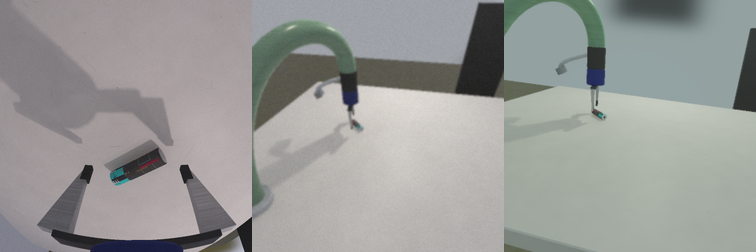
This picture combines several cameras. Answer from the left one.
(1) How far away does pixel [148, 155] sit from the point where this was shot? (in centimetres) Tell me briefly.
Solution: In this image, the depth of pixel [148, 155] is roughly 15.7 centimetres.
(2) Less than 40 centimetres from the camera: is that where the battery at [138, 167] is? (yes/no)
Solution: Yes.
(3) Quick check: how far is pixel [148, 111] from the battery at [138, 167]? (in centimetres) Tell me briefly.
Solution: The straight-line distance between pixel [148, 111] and the battery at [138, 167] is 6.3 centimetres.
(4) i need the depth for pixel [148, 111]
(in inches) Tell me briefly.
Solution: The z-distance from the camera to pixel [148, 111] is 5.7 inches.
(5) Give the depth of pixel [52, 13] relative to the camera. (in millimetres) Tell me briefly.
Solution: The camera sees pixel [52, 13] at a depth of 103 millimetres.
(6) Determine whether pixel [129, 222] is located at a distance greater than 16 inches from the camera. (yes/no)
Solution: No.
